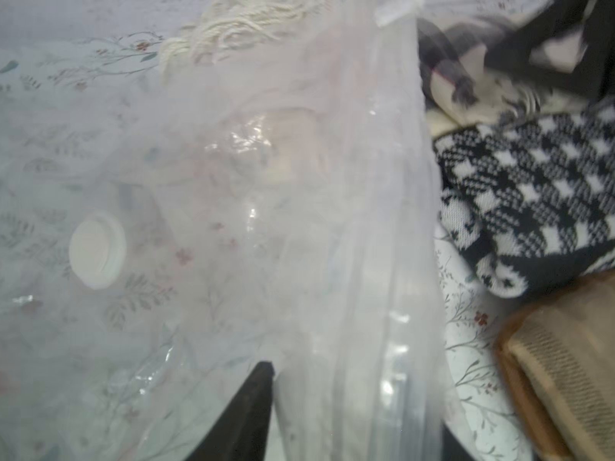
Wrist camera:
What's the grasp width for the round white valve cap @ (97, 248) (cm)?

about 5.4 centimetres

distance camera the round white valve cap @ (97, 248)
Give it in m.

about 0.241 metres

